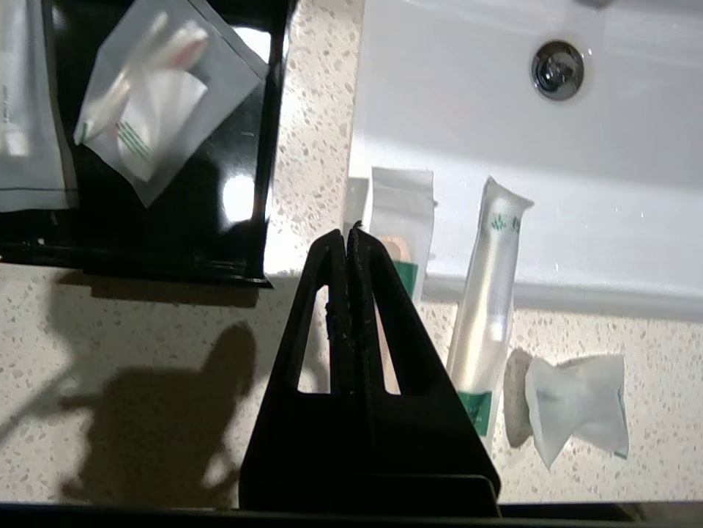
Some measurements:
The spot at column 482, row 89 has a depth from the camera of 45 centimetres.
The depth of the spot at column 489, row 42 minus the depth of the spot at column 499, row 262 comes out to 14 centimetres.
Relative to the spot at column 278, row 217, the spot at column 649, row 252 is further back by 25 centimetres.
From where the picture was taken, the spot at column 261, row 350 is about 27 centimetres away.
The photo places the spot at column 87, row 136 at a depth of 23 centimetres.
